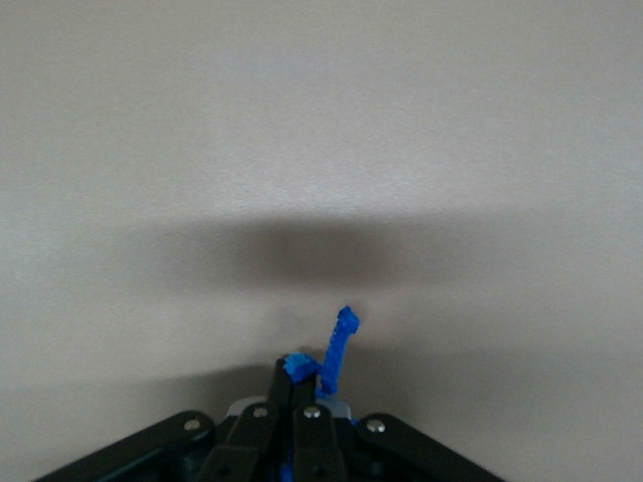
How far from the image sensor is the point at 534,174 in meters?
0.156

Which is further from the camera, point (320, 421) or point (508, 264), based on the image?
point (508, 264)

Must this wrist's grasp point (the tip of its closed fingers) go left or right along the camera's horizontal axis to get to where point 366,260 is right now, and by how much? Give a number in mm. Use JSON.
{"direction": "right", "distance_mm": 28}

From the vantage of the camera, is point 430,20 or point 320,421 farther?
point 430,20

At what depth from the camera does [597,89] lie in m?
0.154

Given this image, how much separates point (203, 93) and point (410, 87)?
0.274 ft

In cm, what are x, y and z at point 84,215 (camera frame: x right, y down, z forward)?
(-9.9, -1.1, 15.9)

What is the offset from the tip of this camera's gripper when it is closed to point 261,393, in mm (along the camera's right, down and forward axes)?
(-15, 3, -3)

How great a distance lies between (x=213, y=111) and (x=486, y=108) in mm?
110

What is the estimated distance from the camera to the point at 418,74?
6.10 inches

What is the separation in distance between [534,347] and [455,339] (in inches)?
1.29

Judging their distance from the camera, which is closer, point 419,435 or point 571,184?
point 419,435

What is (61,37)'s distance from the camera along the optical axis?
157 millimetres

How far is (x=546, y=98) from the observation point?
0.155 m

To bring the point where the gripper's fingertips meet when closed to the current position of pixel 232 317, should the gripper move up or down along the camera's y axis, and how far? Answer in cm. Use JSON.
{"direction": "up", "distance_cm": 2.9}

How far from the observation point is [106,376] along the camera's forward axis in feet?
0.529

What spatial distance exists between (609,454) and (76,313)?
0.228 m

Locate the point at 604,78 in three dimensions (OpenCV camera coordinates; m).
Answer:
(0.112, -0.066, 0.154)

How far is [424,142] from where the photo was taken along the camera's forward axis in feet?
0.512

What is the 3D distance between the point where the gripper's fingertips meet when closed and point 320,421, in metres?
0.052

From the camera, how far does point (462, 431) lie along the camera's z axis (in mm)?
160

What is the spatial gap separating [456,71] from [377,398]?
0.136m

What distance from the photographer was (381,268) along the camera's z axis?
0.518 ft

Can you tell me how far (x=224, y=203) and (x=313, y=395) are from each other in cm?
8.2

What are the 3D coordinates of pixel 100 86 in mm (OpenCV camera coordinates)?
(-91, -64, 157)
